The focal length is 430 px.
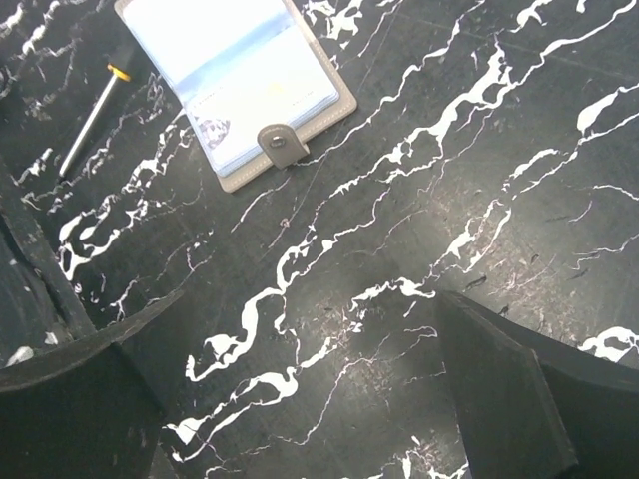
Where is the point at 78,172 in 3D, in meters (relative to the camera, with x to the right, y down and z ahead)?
(-0.188, -0.052, 0.336)

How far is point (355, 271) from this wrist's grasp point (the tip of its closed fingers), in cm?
11.8

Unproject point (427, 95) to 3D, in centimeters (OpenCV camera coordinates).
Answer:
(6.6, -8.8, 26.3)

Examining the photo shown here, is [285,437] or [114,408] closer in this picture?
[114,408]

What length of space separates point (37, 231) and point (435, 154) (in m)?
0.310

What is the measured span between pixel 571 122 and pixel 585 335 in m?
0.117

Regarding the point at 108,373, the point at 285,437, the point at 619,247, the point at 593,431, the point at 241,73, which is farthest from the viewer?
the point at 241,73

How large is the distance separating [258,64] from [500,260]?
0.195 m

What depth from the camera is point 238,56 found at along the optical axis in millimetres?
288

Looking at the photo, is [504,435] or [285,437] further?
[285,437]

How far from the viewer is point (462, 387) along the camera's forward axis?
0.121 m

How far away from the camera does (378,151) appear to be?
0.268 metres

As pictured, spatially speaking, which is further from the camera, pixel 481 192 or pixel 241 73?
pixel 241 73

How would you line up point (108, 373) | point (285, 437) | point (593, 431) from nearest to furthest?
1. point (593, 431)
2. point (108, 373)
3. point (285, 437)

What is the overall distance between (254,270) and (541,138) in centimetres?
18.9

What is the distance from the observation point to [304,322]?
271 millimetres

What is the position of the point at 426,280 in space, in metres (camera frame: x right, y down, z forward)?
(0.062, 0.024, 0.252)

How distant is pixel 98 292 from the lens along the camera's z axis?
31.8 cm

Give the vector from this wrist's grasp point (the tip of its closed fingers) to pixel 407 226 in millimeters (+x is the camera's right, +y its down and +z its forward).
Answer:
(54, -29, 109)

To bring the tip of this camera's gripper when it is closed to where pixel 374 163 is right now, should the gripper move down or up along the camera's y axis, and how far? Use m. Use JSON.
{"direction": "up", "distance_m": 0.068}

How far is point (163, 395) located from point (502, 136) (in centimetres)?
22.2

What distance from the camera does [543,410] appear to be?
78 millimetres

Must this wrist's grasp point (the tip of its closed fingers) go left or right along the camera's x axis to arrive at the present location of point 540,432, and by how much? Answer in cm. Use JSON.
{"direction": "right", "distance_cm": 4.2}

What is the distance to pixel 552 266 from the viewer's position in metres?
0.234

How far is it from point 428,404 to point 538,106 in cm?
18.1

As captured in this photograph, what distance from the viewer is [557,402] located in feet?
0.240

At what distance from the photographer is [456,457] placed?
237 millimetres
